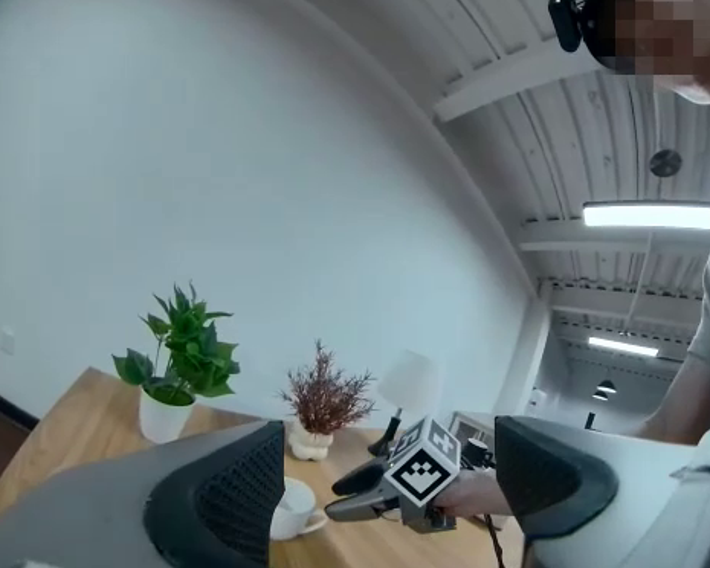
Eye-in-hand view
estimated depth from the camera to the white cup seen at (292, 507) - 12 inches
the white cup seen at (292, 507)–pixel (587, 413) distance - 196 inches
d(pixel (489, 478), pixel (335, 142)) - 61 inches
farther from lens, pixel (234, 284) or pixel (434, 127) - pixel (434, 127)
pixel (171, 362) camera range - 13 inches
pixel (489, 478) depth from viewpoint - 8 inches
